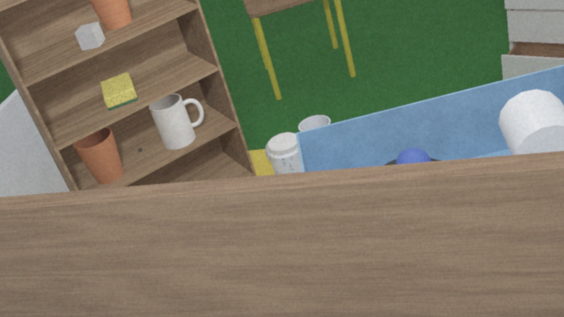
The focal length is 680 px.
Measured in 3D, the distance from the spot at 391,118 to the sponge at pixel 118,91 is 0.6 metres.
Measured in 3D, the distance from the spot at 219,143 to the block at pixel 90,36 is 0.5 metres.
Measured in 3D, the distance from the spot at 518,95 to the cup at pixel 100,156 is 0.9 metres.
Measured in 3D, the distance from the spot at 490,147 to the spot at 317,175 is 1.0 metres.
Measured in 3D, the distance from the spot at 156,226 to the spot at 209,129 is 1.0 metres.
